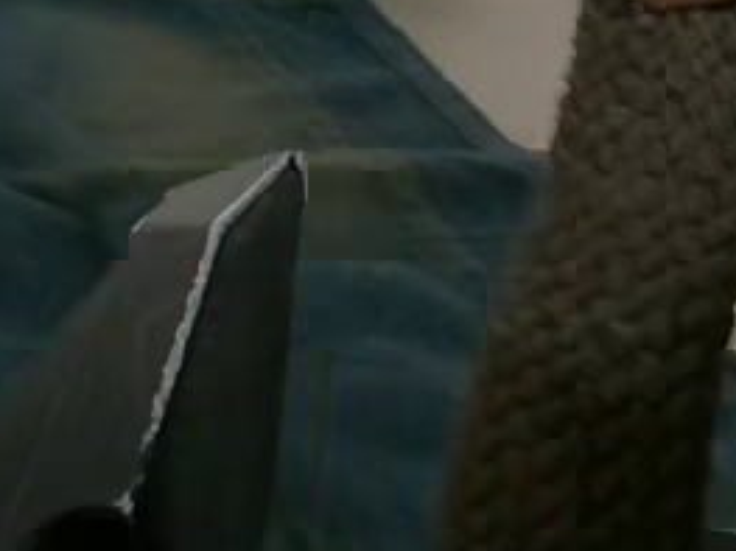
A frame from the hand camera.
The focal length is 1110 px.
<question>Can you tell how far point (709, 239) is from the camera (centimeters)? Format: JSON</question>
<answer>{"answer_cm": 11.3}</answer>
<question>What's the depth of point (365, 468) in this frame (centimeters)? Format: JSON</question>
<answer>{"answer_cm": 28.1}</answer>
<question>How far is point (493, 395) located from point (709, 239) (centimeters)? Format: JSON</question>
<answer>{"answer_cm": 2.8}</answer>
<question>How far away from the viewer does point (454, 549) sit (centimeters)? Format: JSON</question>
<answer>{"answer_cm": 11.9}</answer>
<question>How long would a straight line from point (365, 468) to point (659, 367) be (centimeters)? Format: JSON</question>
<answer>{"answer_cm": 17.6}</answer>
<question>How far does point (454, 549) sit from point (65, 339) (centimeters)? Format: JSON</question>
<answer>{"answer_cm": 6.0}</answer>
